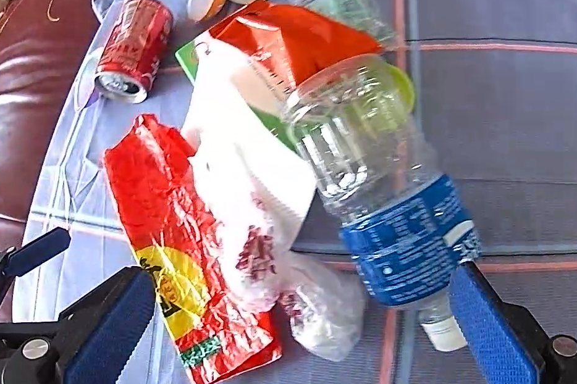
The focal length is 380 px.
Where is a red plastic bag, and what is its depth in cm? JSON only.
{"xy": [168, 225], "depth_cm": 26.7}
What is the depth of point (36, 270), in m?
0.31
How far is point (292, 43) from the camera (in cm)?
22.9
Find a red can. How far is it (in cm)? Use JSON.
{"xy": [134, 50], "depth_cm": 30.4}
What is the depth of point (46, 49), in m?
0.49
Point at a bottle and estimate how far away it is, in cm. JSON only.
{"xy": [408, 231], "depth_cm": 16.1}
